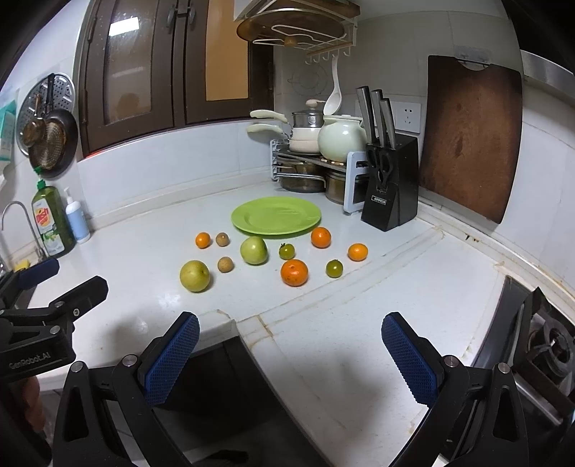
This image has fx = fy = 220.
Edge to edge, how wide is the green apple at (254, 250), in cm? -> 4.7 centimetres
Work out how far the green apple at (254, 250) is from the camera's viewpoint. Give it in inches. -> 14.6 inches
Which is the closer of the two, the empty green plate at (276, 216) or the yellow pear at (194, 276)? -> the yellow pear
